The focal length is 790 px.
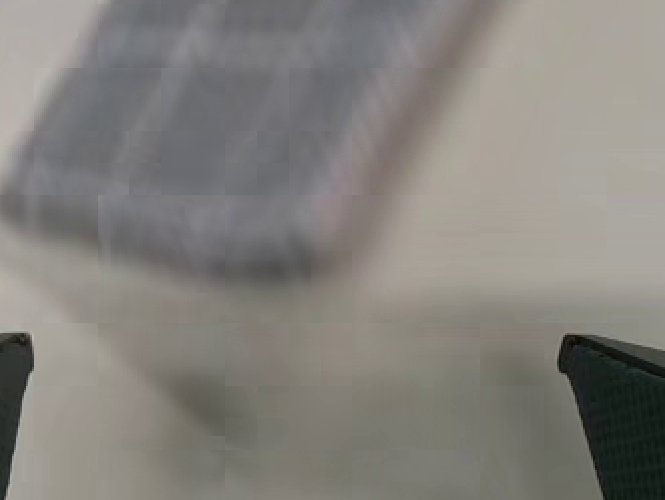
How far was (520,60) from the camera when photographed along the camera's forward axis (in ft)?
0.51

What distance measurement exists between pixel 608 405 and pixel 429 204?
6.0 cm

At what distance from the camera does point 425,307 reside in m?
0.14

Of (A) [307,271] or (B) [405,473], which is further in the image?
(A) [307,271]

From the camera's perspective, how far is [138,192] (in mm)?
184

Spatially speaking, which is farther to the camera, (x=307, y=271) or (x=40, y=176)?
(x=40, y=176)

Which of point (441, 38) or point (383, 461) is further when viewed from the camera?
point (441, 38)

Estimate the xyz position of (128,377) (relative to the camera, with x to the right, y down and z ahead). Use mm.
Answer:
(-41, 26, 153)

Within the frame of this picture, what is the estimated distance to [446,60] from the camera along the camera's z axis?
0.536 feet

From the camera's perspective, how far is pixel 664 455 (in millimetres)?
83

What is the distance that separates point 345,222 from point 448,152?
0.075ft

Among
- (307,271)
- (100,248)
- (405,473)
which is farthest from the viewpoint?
(100,248)

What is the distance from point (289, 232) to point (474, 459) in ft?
0.20

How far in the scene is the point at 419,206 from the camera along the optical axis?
14.7cm

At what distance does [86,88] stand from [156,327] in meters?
0.09

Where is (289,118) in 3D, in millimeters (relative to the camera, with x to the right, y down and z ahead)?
(-10, -28, 173)

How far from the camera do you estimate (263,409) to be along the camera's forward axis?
13.7 centimetres

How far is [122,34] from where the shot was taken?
223 mm

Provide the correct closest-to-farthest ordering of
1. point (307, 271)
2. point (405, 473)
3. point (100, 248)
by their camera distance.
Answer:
point (405, 473) < point (307, 271) < point (100, 248)

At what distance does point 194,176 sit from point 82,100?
2.36 inches

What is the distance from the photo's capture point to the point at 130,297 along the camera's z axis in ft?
0.55

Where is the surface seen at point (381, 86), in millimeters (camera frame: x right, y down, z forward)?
(9, -33, 166)
